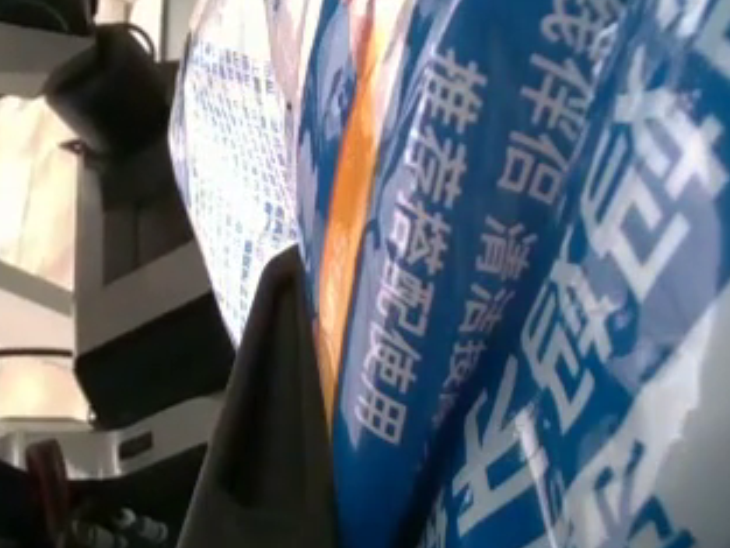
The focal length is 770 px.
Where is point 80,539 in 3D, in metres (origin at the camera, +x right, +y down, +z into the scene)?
(-0.160, 0.149, 0.403)

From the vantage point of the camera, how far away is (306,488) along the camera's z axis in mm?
77

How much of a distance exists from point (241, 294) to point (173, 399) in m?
0.401

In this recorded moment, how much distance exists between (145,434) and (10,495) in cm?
10.8

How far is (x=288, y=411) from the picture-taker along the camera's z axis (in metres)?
0.085

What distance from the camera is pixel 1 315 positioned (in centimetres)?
191.7

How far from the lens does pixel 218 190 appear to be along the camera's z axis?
0.442ft

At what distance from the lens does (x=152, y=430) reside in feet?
1.526

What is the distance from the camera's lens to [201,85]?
0.137 meters

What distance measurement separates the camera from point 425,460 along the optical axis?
73 mm

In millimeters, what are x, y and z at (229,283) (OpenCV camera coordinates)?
(-25, 2, 135)

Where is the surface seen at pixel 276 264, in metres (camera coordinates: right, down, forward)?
(-0.013, -0.001, 0.108)

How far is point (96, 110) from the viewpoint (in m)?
0.566

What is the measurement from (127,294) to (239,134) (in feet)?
1.346

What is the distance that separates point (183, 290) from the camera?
0.488 meters
